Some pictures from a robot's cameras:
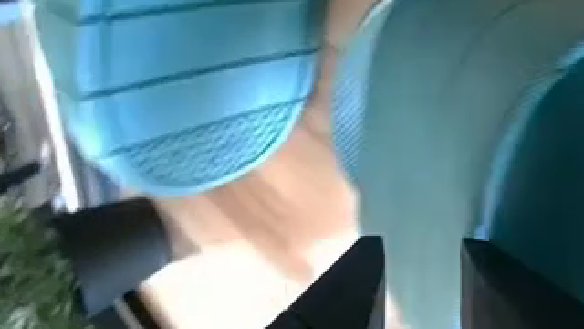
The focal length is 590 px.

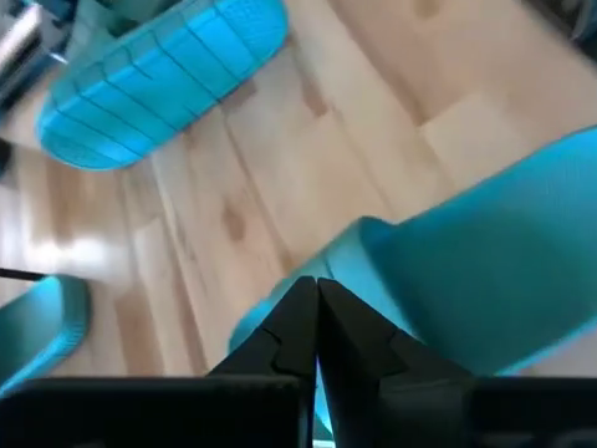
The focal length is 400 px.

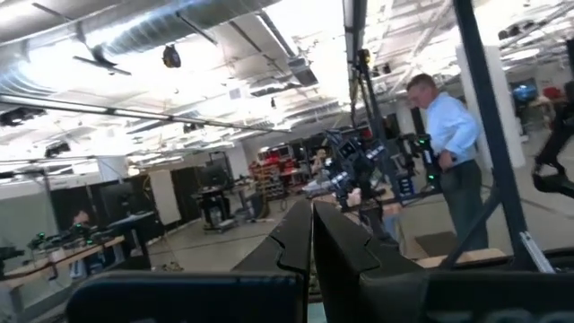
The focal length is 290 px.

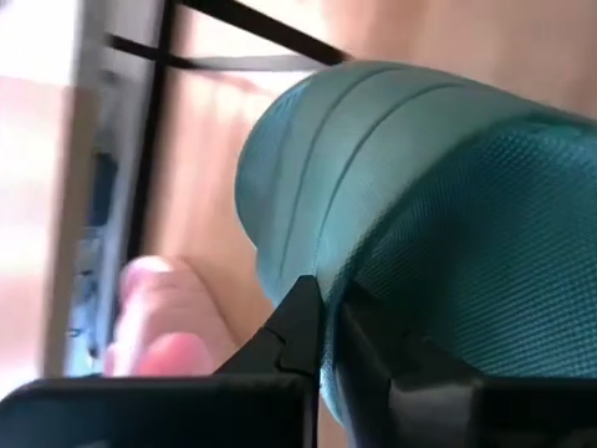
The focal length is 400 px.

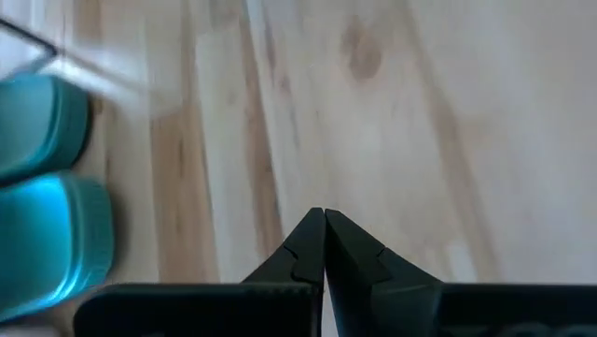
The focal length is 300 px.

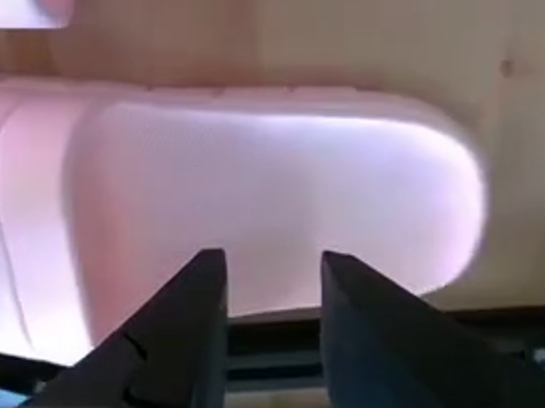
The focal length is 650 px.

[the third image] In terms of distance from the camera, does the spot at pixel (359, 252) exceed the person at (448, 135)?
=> no
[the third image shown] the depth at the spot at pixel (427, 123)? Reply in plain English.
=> As far as I can tell, the spot at pixel (427, 123) is 2.205 m from the camera.
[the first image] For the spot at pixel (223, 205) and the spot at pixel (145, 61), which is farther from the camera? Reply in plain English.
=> Measured from the camera, the farther of the spot at pixel (223, 205) and the spot at pixel (145, 61) is the spot at pixel (223, 205).
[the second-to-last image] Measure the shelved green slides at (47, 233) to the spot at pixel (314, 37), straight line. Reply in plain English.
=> distance from the shelved green slides at (47, 233) to the spot at pixel (314, 37) is roughly 0.201 m
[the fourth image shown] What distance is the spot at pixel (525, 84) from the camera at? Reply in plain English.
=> As far as I can tell, the spot at pixel (525, 84) is 0.171 m from the camera.
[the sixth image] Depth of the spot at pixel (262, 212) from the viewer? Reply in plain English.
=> The spot at pixel (262, 212) lies at roughly 0.236 m from the camera.
